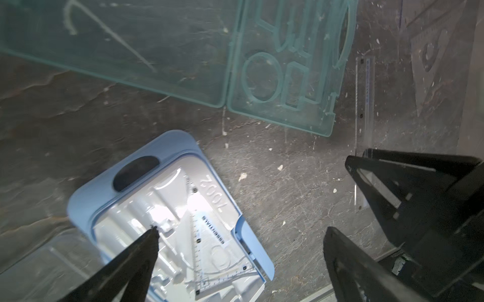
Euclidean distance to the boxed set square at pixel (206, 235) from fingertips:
8 cm.
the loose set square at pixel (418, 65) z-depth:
32 cm.
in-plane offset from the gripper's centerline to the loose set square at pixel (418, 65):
Right: 33 cm, up: 7 cm.
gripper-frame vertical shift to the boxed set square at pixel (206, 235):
Down: 5 cm.
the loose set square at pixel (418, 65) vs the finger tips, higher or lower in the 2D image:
Higher.
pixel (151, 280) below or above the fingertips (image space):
Below.
